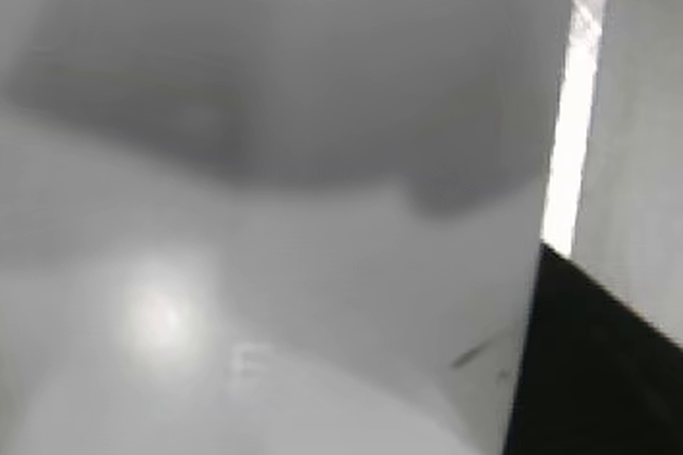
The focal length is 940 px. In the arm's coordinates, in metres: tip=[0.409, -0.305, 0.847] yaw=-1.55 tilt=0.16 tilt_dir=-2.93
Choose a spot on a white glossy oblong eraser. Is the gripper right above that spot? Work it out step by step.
White glossy oblong eraser: at (236, 195)
Where the gripper would land: (242, 300)
Gap right in the image ~ -0.001 m
Gap up in the image ~ 0.029 m
Image right, in the arm's axes = (cos(yaw), sin(yaw)) = (cos(-1.55), sin(-1.55)) = (0.021, -1.000)
Image up, in the arm's axes = (-sin(yaw), cos(yaw)) = (1.000, 0.021)
Move = gap right * image right + gap up * image up = -0.001 * (0.021, -1.000) + 0.029 * (1.000, 0.021) = (0.029, 0.002) m
Target = tip + move = (0.409, -0.305) + (0.029, 0.002) = (0.438, -0.303) m
Distance to move = sqrt(0.029**2 + 0.002**2) = 0.029 m
Lined up (within 0.02 m)? 0.029 >= 0.02, so no
